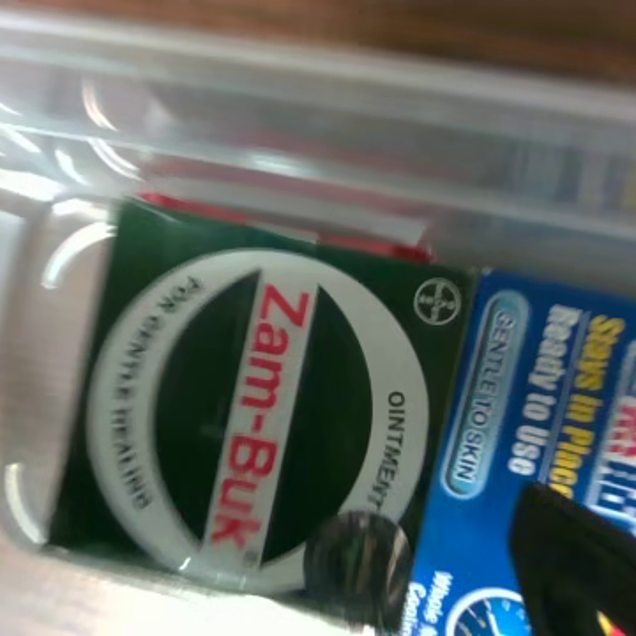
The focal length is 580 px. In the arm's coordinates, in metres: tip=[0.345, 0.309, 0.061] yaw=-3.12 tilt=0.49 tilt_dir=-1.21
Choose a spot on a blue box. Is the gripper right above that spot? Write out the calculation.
Blue box: at (631, 403)
Going straight down, the gripper lands at: (239, 526)
Offset right in the picture ~ 0.074 m
Offset up in the picture ~ 0.017 m
Picture right, in the arm's axes = (cos(yaw), sin(yaw)) = (cos(-3.12), sin(-3.12)) = (-1.000, -0.022)
Picture up, in the arm's axes = (-sin(yaw), cos(yaw)) = (0.022, -1.000)
Move = offset right * picture right + offset up * picture up = 0.074 * (-1.000, -0.022) + 0.017 * (0.022, -1.000) = (-0.074, -0.019) m
New position = tip + move = (0.345, 0.309) + (-0.074, -0.019) = (0.271, 0.290) m
Distance to move = sqrt((-0.074)**2 + (-0.019)**2) = 0.076 m
Lined up (within 0.02 m)? 0.076 >= 0.02, so no
